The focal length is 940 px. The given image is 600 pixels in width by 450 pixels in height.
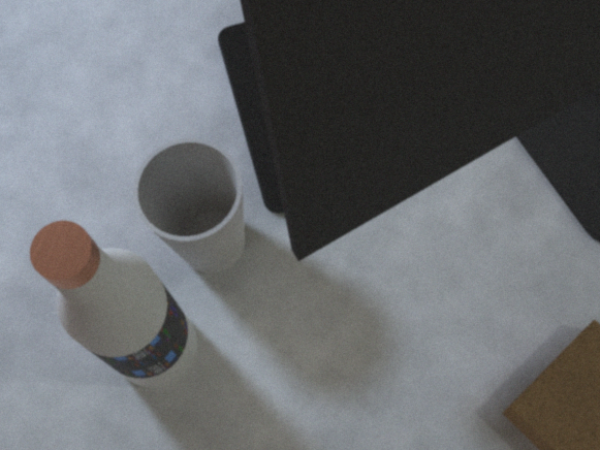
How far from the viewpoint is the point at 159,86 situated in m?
0.736

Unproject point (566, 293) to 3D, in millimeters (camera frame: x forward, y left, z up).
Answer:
(667, -188, -48)

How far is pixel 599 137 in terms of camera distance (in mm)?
692

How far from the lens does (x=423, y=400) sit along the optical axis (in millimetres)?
648

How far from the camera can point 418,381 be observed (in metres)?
0.652

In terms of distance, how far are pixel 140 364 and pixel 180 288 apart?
0.356 feet

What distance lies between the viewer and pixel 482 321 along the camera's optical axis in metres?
0.663

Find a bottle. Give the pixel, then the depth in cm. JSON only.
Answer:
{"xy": [115, 306], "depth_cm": 50.4}

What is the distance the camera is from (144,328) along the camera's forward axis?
0.531 meters

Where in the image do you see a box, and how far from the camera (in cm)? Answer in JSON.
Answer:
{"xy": [593, 408], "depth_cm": 61.0}

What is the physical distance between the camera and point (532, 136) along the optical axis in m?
0.695

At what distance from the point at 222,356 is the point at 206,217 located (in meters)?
0.104

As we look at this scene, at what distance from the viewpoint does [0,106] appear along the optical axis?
0.738m

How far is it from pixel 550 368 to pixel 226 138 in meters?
0.290

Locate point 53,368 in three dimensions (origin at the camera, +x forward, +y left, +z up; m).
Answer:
(0.669, 0.175, -0.102)
